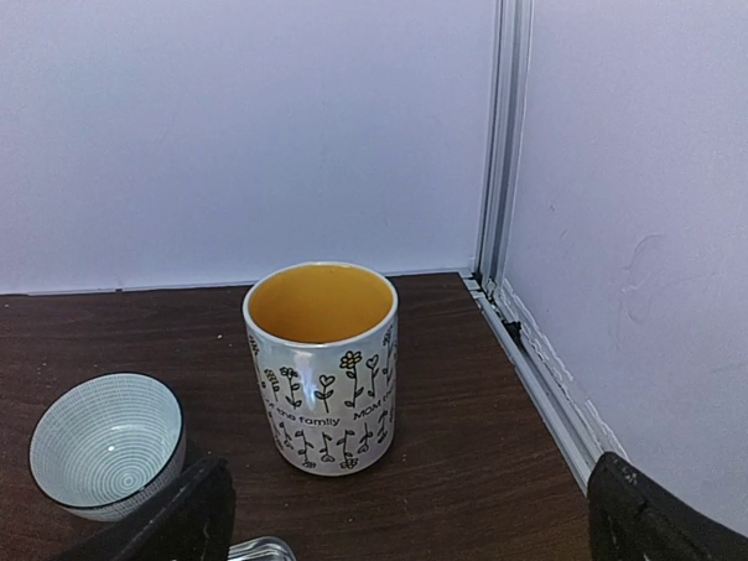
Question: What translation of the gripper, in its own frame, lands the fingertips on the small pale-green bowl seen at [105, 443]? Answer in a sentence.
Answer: Move the gripper 0.211 m left, 0.121 m down and 0.091 m forward.

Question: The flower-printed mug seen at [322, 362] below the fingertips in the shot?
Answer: No.

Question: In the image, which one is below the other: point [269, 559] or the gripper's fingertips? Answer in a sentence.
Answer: Point [269, 559] appears below the gripper's fingertips in the image.

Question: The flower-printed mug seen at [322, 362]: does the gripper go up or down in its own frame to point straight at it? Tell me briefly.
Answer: You'd move down.

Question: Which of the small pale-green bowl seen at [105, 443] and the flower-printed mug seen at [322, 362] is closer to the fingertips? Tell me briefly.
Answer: Nearer: the flower-printed mug

